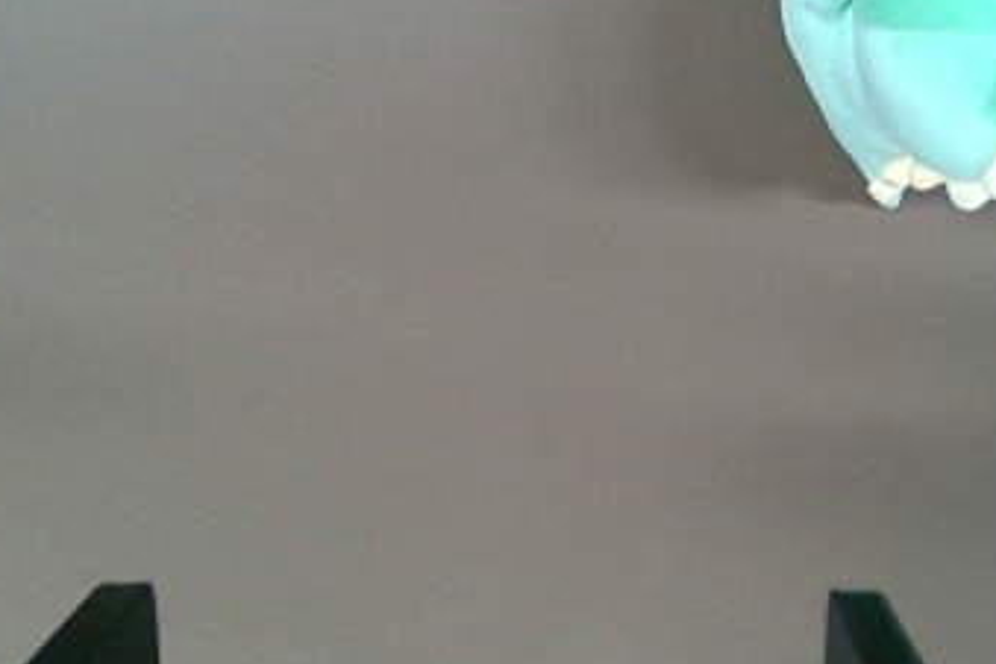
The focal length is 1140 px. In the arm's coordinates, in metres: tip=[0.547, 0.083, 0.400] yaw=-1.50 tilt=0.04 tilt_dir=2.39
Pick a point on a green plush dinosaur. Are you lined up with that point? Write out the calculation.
Green plush dinosaur: pixel (971, 24)
Going straight down, the gripper lands at: (570, 209)
Offset right in the image ≈ 0.137 m
Offset up in the image ≈ 0.085 m
Image right, in the arm's axes = (cos(yaw), sin(yaw)) = (cos(-1.50), sin(-1.50)) = (0.071, -0.997)
Image up, in the arm's axes = (-sin(yaw), cos(yaw)) = (0.997, 0.071)
Move = offset right · image right + offset up · image up = 0.137 · (0.071, -0.997) + 0.085 · (0.997, 0.071) = (0.094, -0.131) m
New position = tip + move = (0.547, 0.083) + (0.094, -0.131) = (0.641, -0.048) m
Length of the move = √(0.094² + (-0.131)²) = 0.161 m
Lined up (within 0.02 m)? 0.161 ≥ 0.02, so no
